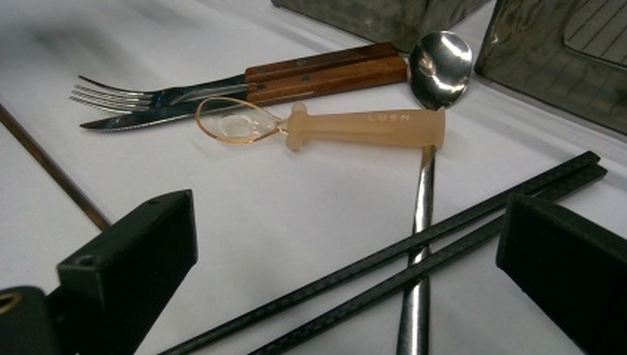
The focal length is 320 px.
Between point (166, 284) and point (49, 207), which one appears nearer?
point (166, 284)

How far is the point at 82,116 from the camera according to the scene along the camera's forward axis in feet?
0.69

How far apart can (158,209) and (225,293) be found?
0.06 meters

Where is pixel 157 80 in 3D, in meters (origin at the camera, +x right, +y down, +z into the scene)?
(-0.111, -0.069, 0.228)

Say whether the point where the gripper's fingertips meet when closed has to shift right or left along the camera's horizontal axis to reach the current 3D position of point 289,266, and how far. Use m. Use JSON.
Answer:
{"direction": "left", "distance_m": 0.019}

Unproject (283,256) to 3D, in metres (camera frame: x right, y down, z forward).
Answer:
(-0.012, 0.033, 0.134)

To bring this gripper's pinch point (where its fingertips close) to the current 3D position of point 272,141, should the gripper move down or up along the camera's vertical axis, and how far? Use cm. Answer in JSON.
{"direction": "up", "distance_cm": 2.6}

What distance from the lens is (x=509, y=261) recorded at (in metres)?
0.08

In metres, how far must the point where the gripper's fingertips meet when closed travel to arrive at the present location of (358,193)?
0.04

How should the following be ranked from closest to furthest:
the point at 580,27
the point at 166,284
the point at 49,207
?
the point at 166,284
the point at 580,27
the point at 49,207

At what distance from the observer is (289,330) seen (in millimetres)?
116

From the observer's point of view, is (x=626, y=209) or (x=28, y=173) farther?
(x=28, y=173)

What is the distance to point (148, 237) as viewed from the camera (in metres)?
0.07

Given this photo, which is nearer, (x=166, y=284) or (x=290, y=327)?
(x=166, y=284)

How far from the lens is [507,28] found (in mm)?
161

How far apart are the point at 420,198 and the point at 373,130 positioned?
40mm

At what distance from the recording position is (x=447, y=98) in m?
0.18

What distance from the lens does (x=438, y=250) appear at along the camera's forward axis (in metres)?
0.13

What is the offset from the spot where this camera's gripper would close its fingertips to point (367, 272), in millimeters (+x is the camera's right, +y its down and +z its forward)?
(13, 31, 14)

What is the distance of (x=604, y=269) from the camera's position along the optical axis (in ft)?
0.20

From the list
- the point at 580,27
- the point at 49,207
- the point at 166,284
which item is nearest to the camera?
the point at 166,284

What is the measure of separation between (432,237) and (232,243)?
0.08 meters

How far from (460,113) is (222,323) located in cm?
15.7

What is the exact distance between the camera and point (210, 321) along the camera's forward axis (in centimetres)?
12.1

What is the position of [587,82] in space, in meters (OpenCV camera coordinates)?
(0.128, -0.045, 0.149)

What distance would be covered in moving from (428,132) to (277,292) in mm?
99
